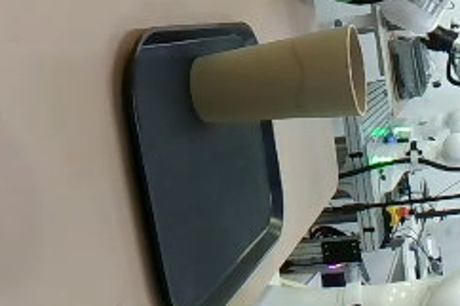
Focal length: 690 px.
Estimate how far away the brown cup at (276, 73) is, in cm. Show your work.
Physical size ≈ 6.9 cm
Opposite edges: (273, 42), (282, 118)
Size in pixels = √((282 - 273)² + (118 - 42)²) = 77 px
Depth = focal length · physical size / size in pixels = 690 · 6.9 / 77 = 61.8 cm
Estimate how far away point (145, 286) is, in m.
0.513
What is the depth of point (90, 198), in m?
0.455
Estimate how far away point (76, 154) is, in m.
0.445
